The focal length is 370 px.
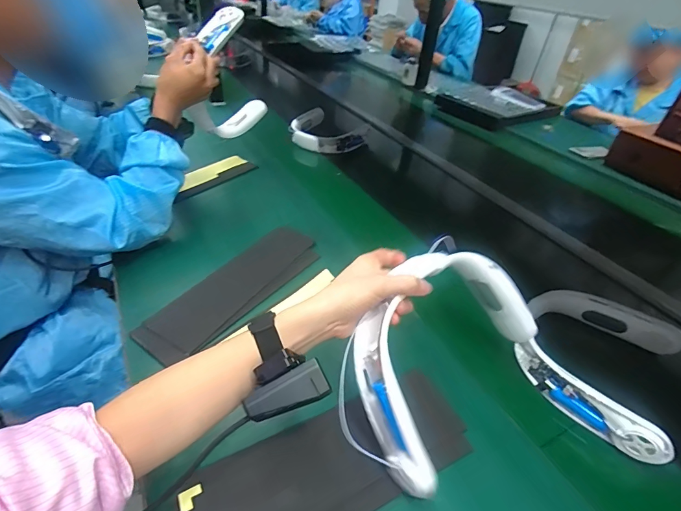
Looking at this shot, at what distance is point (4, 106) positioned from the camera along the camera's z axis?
1.662ft

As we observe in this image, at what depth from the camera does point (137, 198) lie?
0.558 m

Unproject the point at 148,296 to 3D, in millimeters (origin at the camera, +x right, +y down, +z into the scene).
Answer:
(-274, 58, 530)

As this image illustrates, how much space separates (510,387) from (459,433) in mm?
94

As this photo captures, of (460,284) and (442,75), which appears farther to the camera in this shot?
(442,75)

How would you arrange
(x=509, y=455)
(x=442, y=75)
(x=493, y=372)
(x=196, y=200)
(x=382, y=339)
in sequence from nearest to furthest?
(x=382, y=339), (x=509, y=455), (x=493, y=372), (x=196, y=200), (x=442, y=75)

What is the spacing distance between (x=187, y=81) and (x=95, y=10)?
12.23 inches

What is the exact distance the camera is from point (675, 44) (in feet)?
3.764

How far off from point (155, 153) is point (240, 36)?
220.7 cm

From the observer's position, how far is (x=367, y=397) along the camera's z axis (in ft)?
1.165

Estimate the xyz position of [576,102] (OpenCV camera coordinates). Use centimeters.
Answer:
(82.9, -53.6, 130.5)

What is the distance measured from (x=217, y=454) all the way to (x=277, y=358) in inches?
6.84

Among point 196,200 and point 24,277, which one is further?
point 196,200

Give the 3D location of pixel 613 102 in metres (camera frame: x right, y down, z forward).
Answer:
(0.915, -0.515, 1.248)

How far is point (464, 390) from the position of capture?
440 mm

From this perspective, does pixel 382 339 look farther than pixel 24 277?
No

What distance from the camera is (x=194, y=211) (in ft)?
2.313

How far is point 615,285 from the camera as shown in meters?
0.643

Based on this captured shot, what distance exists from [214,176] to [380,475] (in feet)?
2.200

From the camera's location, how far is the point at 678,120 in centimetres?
93.6

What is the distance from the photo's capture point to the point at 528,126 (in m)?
1.274

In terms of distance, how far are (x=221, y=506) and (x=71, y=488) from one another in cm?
15.1

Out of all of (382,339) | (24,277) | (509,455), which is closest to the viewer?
(382,339)
